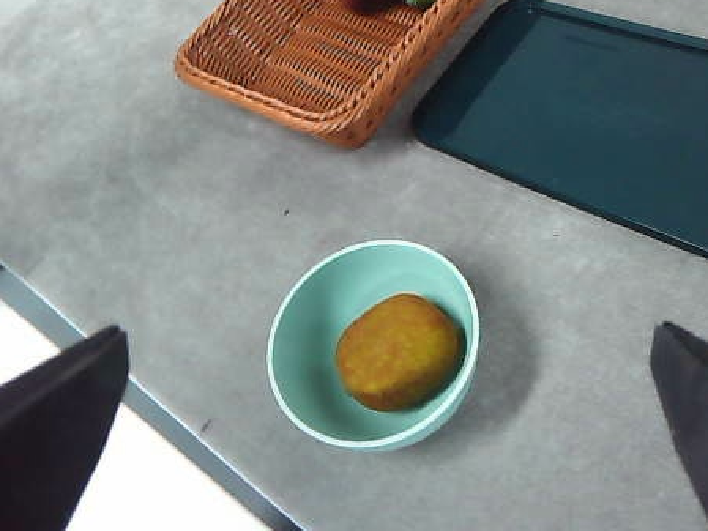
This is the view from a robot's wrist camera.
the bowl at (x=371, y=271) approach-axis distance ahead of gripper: 0.279 m
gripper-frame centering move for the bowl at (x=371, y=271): 0.012 m left, 0.140 m down
